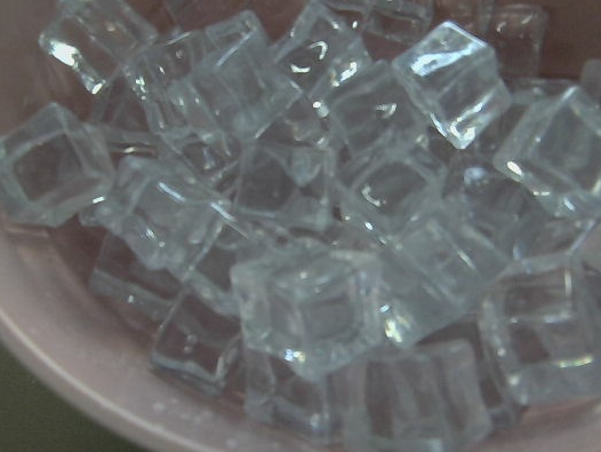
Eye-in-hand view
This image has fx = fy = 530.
(1) What's nearer the camera in this picture, the surface at (73, 156) or the surface at (419, 110)?
Solution: surface at (73, 156)
(2) Where along the depth axis is the surface at (281, 351), counting from the camera (millimetres)? Leave out the unit.
Solution: 114
(3) How far is the surface at (151, 172) from me, looking through this camera (millimetres)? Leave out the unit.
Solution: 136
(4) From this vantage point, how far off is the surface at (253, 251) (millimetres)? Leave out the unit.
Solution: 128
(5) Q: distance between the surface at (253, 251) and the surface at (419, 110) (millimetres)? Leave out the unit.
Solution: 64
(6) distance from the surface at (281, 351) to the surface at (73, 156) (millimetres)? Leave out the unit.
Solution: 69
(7) Where along the depth axis is the surface at (242, 295), counting from the camera (millimetres)? Leave out the unit.
Solution: 118
(8) Tell me the distance from the viewpoint to the surface at (110, 369). Answer in millimetres. Leave out the unit.
Solution: 114
